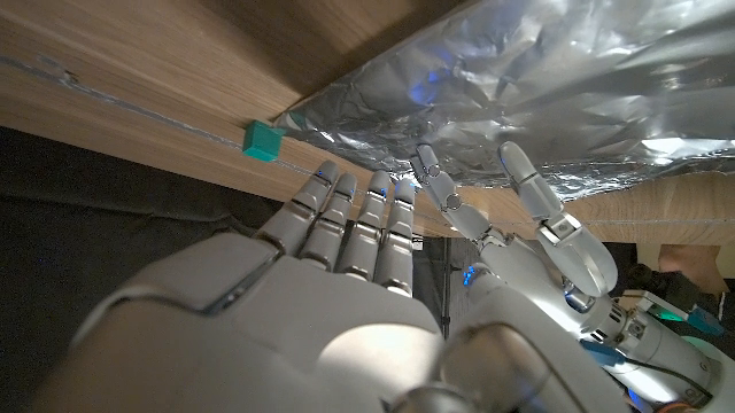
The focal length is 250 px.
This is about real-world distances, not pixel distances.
Prompt: Tell me the distance between the spot at 544,125 and the spot at 482,70.
Response: 6.4 cm

Prompt: Could you estimate how far the spot at 482,70 is from the camera?
Response: 13.0 cm

Prompt: How far is it from the spot at 519,216 over to the spot at 304,52?
Response: 43.4 cm

Prompt: From the camera, how far is the spot at 304,52?
Response: 14.6 cm

Prompt: What's the camera's distance to the spot at 520,83?
Response: 13.3 cm

Prompt: What distance is the spot at 399,220 from the camera at?
Response: 12.9 cm

